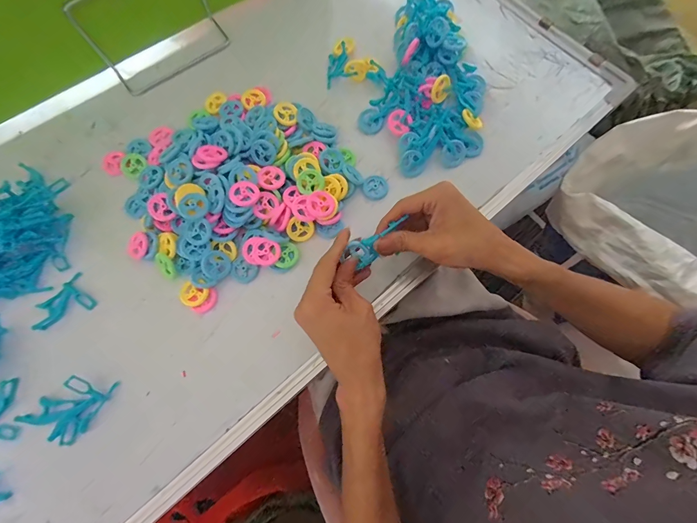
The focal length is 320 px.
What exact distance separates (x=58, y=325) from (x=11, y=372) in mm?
60

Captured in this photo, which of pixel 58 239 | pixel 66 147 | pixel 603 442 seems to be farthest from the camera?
pixel 66 147

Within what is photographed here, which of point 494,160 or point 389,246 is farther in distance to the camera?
point 494,160

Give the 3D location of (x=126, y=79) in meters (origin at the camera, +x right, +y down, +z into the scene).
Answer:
(-0.291, -0.239, 0.424)

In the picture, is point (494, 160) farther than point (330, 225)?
Yes

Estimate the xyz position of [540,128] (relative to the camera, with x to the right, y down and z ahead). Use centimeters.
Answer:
(23.4, -16.3, 39.5)

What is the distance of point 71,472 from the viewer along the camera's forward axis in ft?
0.99

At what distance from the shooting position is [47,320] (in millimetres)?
335

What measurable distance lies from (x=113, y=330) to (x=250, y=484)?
1.399 feet

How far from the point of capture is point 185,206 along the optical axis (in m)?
0.33

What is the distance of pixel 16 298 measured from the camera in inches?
13.53

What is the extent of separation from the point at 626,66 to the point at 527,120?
68.6 centimetres

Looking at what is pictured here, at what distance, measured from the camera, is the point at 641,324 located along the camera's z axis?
1.010 feet

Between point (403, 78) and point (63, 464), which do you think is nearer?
point (63, 464)

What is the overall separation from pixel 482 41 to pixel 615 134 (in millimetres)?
209

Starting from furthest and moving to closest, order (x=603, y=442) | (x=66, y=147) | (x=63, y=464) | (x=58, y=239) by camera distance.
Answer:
(x=66, y=147)
(x=58, y=239)
(x=63, y=464)
(x=603, y=442)

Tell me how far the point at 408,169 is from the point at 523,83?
0.20 metres

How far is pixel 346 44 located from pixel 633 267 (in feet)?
1.49

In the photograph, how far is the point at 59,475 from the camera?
30.0 cm

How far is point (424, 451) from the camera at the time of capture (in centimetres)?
32.3

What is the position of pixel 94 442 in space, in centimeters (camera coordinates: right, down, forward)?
(-24.1, 17.2, 30.7)

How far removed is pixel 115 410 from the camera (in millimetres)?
317

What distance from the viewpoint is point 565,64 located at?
0.42 metres
